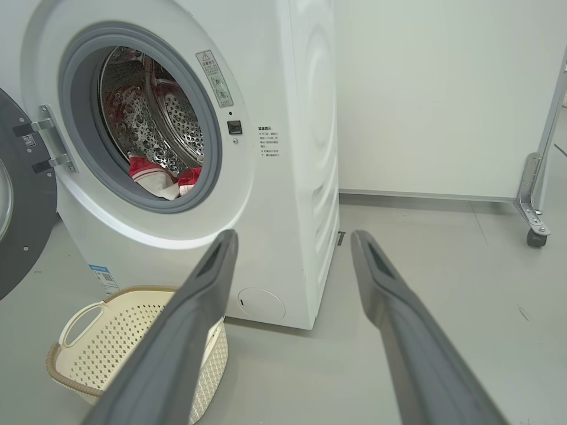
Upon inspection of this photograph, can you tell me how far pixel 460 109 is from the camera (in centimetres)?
88.4

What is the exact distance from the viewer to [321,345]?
0.640 meters

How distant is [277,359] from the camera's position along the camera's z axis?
2.032 feet

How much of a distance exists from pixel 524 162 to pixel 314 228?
774 mm

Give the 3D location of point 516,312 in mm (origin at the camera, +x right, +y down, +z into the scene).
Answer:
(552, 236, 665)

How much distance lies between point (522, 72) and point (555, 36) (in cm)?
10.1

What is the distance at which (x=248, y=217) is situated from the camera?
52.9cm

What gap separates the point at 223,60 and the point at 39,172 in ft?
1.398

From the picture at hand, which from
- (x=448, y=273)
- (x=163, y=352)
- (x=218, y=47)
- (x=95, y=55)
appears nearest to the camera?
(x=163, y=352)

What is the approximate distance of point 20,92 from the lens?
53.8 centimetres

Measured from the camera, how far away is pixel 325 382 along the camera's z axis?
1.845 ft

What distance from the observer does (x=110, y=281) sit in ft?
2.477

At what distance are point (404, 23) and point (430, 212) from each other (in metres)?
0.628

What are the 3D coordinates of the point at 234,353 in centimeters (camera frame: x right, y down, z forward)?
(-11.3, 31.9, 64.3)

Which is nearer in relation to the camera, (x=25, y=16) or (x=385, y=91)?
(x=25, y=16)

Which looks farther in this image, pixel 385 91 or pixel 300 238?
pixel 385 91

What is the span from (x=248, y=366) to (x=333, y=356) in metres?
0.184

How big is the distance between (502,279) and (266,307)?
0.638 meters

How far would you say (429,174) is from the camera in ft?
3.304

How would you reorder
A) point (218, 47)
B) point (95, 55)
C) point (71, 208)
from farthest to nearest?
1. point (71, 208)
2. point (95, 55)
3. point (218, 47)

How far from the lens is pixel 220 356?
0.545m

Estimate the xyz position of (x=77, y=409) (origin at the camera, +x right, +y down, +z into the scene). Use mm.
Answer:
(-422, 402, 553)

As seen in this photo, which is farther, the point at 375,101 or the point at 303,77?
the point at 375,101
